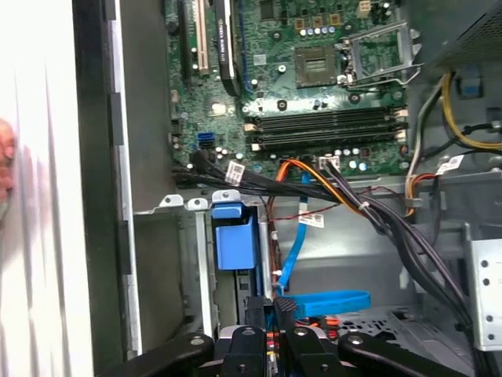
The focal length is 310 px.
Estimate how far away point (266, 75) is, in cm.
33.1
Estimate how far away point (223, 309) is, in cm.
19.2
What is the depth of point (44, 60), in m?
0.375
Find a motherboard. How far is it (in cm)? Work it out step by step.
Position in the image: (276, 80)
Edges: (170, 88), (404, 88)
Apparent span = 404 - 170 = 234 px
Real span ≈ 24.6 cm
Depth = focal length × real span / apparent span = 310 × 24.6 / 234 = 32.6 cm
